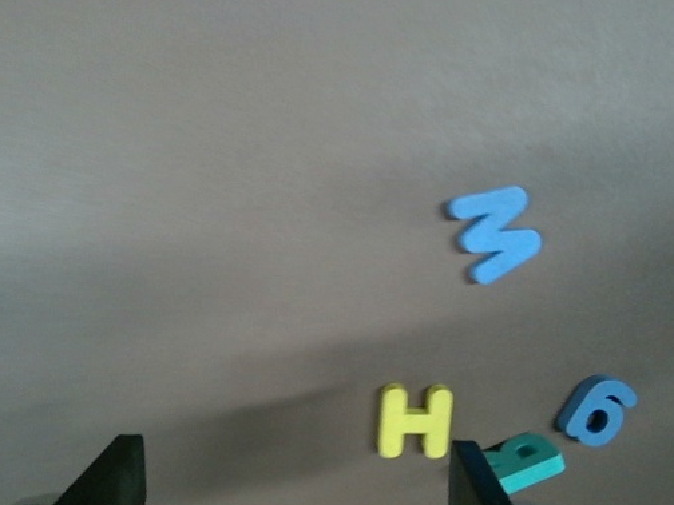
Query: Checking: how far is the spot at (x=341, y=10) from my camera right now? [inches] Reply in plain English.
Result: 8.2 inches from the camera.
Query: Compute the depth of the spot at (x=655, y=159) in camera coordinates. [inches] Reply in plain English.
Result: Close to 9.0 inches.
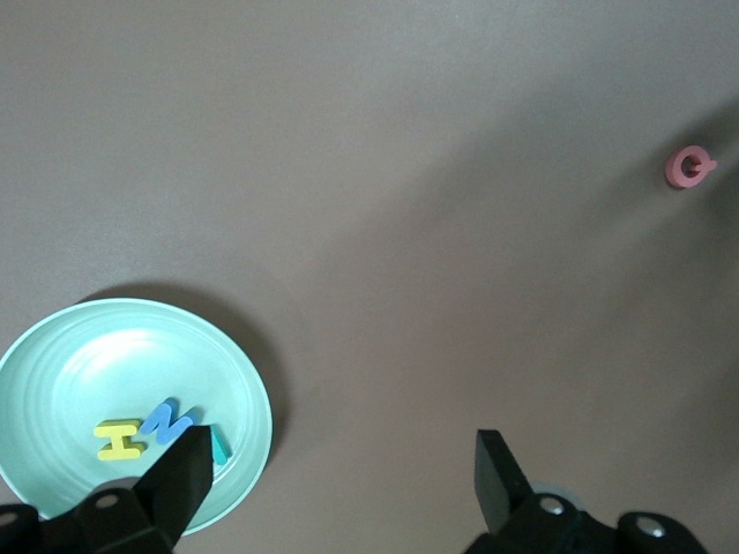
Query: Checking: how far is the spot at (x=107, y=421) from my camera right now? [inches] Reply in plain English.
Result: 13.6 inches from the camera.
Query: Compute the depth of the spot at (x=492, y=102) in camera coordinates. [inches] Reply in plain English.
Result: Close to 13.1 inches.
